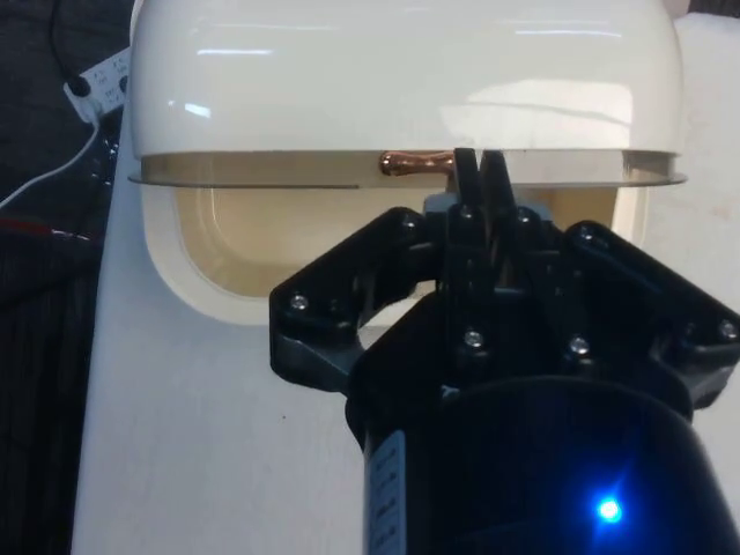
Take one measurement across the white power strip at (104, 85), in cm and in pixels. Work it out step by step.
Actual size ~ 8.5 cm
Opposite edges: (94, 66), (117, 107)
Size in the image = sqrt((117 - 94)**2 + (107 - 66)**2) = 47 px
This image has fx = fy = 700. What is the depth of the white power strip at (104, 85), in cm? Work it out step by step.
Distance = focal length * actual size / size in the image = 700 * 8.5 / 47 = 126.6 cm
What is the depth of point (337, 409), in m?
0.672
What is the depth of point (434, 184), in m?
0.364
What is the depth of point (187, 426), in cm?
67.6
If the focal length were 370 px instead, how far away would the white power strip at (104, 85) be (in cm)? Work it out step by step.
Distance = focal length * actual size / size in the image = 370 * 8.5 / 47 = 66.9 cm
